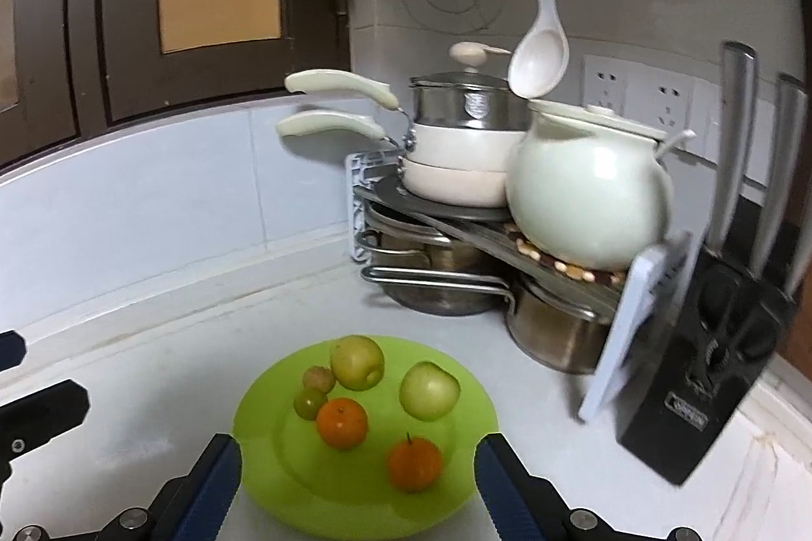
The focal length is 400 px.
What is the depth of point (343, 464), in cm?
30.2
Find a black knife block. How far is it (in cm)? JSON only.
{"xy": [675, 423], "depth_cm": 24.2}
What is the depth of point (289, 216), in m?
0.523
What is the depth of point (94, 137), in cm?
37.8
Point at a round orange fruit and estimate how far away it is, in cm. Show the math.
Location: (343, 417)
Opposite edges: (315, 424), (367, 424)
Apparent size = 367 − 315 = 52 px
True size ≈ 4.0 cm
Depth = focal length × true size / apparent size = 400 × 4.0 / 52 = 30.8 cm
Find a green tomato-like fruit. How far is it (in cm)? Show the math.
Location: (429, 391)
Opposite edges: (403, 377), (452, 409)
Apparent size = √((452 − 403)² + (409 − 377)²) = 59 px
True size ≈ 4.8 cm
Depth = focal length × true size / apparent size = 400 × 4.8 / 59 = 32.5 cm
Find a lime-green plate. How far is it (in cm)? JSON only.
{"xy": [328, 493], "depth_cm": 27.8}
